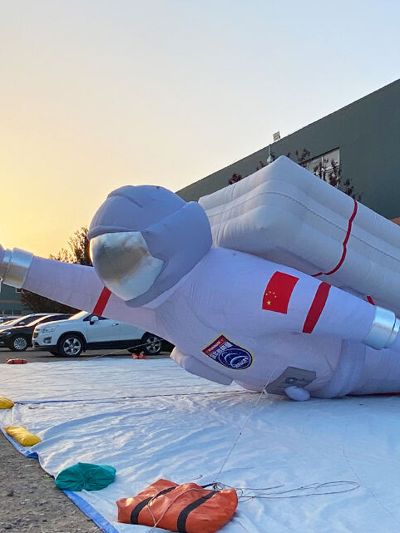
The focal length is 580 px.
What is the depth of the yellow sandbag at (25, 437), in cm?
359.6
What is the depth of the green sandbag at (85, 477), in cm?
258.4
